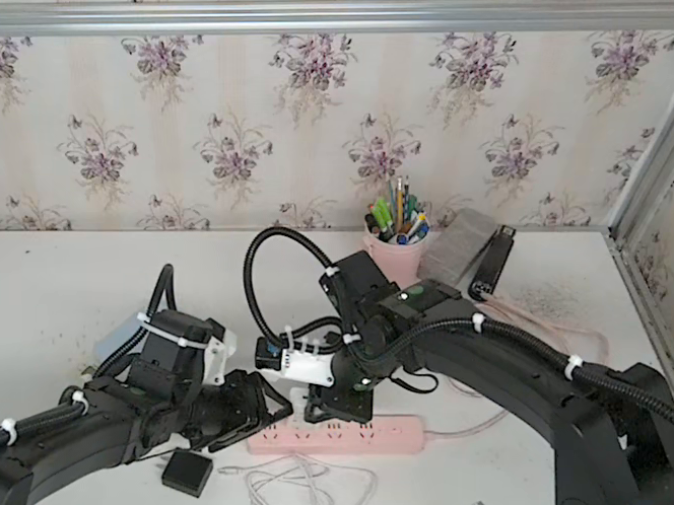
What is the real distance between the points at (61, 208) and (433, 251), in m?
0.604
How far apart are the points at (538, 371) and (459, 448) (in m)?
0.421
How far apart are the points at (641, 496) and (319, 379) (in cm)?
37.0
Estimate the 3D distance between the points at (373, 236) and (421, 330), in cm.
42.3
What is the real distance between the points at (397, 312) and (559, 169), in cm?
65.5
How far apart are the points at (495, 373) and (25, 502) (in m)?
0.371
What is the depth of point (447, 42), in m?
1.026
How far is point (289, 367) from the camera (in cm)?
83.8
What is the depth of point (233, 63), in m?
1.042
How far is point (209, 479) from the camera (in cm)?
93.7
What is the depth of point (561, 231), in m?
1.246
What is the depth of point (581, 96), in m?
1.084
